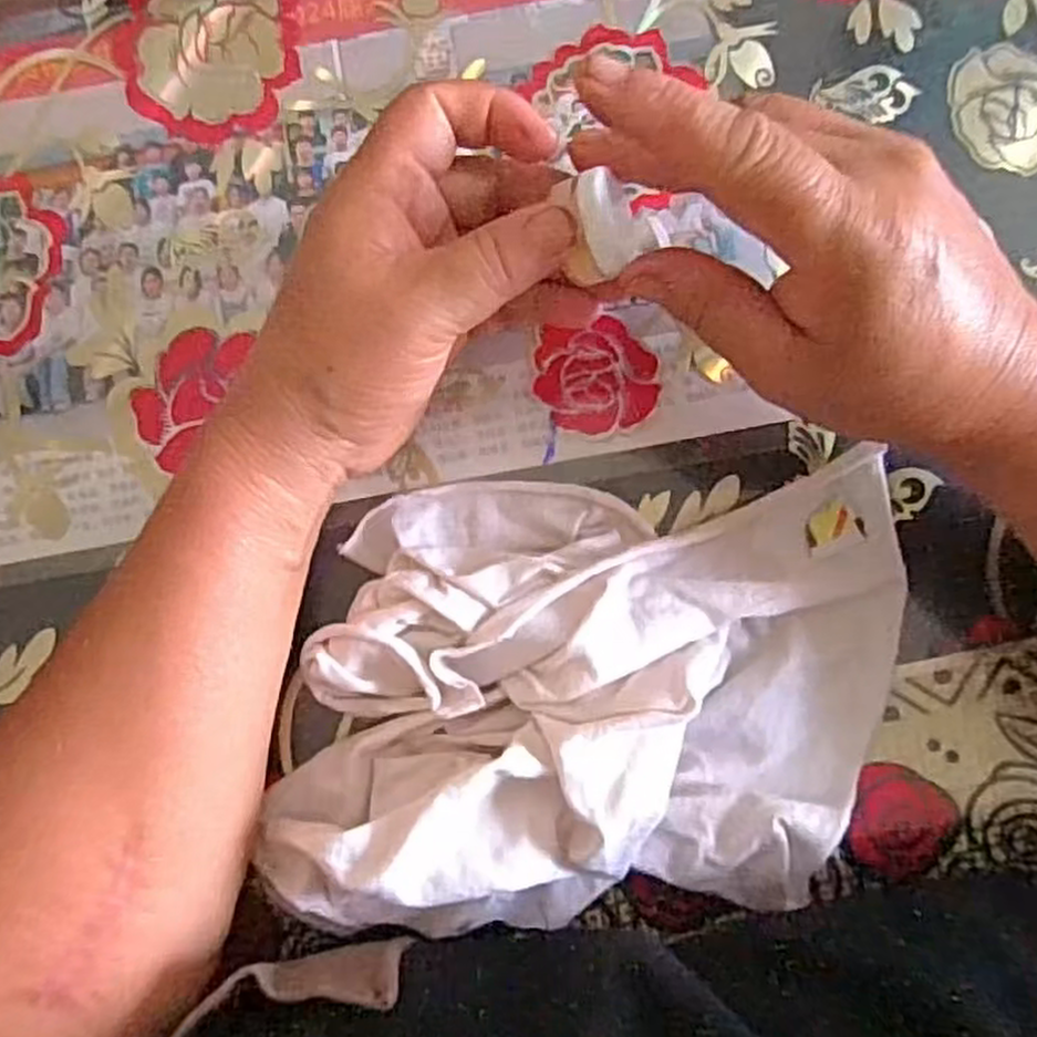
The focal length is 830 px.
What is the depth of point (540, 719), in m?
0.238
